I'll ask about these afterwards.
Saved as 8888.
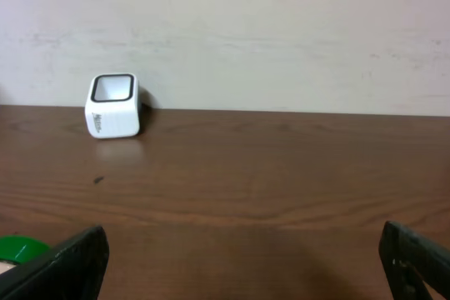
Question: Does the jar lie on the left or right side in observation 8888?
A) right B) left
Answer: B)

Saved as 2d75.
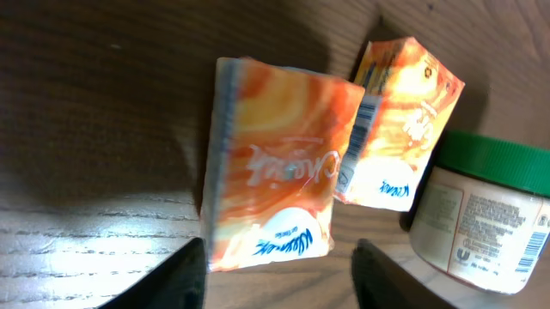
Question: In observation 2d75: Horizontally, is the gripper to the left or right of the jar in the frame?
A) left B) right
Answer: A)

